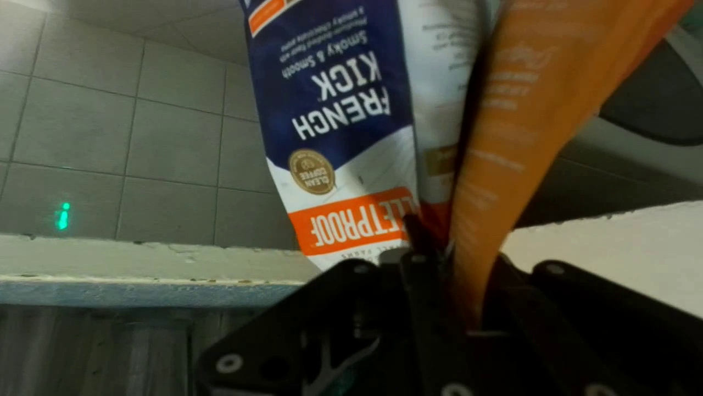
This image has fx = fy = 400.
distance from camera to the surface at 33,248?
Roughly 7.6 inches.
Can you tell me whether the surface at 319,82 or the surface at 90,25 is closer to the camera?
The surface at 319,82.
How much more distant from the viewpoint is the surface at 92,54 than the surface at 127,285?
Roughly 12.1 inches.
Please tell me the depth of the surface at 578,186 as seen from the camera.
Roughly 15.3 inches.
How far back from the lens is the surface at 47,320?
Roughly 12.6 inches.
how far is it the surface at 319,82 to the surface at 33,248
Roughly 6.3 inches.
